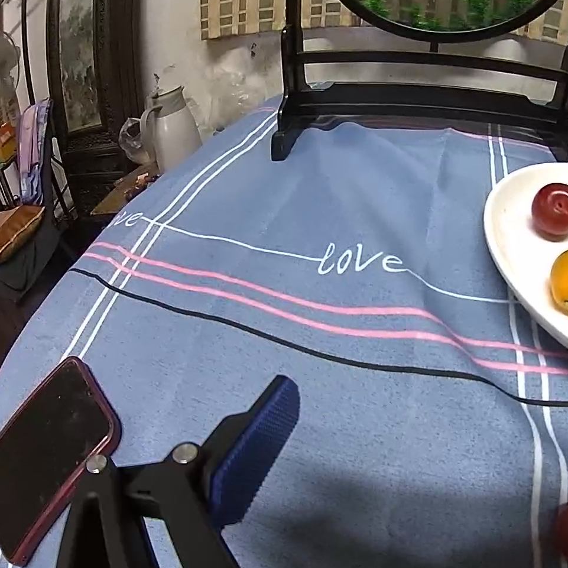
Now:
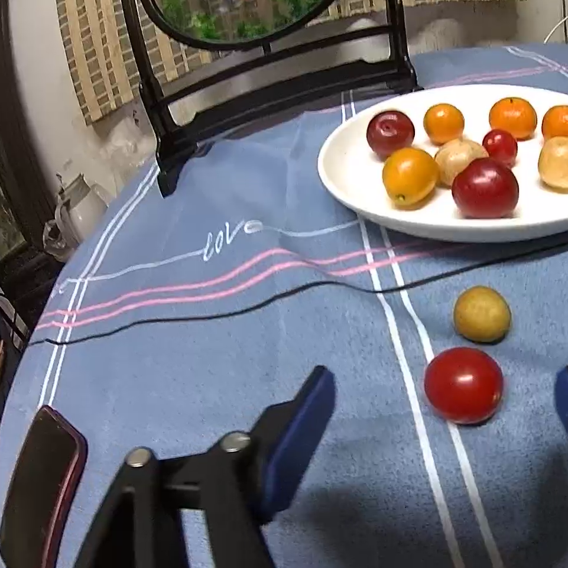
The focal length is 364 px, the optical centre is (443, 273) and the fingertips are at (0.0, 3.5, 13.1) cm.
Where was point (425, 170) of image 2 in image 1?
out of view
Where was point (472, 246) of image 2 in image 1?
out of view
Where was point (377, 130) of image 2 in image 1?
[548, 203]
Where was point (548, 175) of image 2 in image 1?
out of view
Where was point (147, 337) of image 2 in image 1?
[230, 344]
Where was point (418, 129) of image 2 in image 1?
out of view
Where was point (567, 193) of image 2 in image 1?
out of view
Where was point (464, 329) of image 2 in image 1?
out of view
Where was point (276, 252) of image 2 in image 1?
[421, 315]
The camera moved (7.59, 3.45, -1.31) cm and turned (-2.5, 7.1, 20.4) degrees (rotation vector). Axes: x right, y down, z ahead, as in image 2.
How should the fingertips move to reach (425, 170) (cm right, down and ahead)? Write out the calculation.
In image 1: out of view, so can't triangulate
Estimated depth ≈ 23.1 cm
Right of the camera ≈ -1.2 cm
Down from the camera ≈ -6.8 cm
From the fingertips = (right, down, depth) − fingertips = (-1.2, -6.8, 23.1) − (0.0, 3.5, 13.1) = (-1.2, -10.3, 10.0) cm
If I closed now, would that point be between the fingertips? no
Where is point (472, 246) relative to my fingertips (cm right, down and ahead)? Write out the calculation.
In image 1: out of view, so can't triangulate
Estimated depth ≈ 21.9 cm
Right of the camera = (x − centre x) × depth ÷ focal length = (472 − 443) × 21.9 ÷ 364 = 1.7 cm
Down from the camera = (y − centre y) × depth ÷ focal length = (246 − 273) × 21.9 ÷ 364 = -1.6 cm
From the fingertips = (right, down, depth) − fingertips = (1.7, -1.6, 21.9) − (0.0, 3.5, 13.1) = (1.7, -5.1, 8.8) cm
If I closed now, would that point be between the fingertips? no
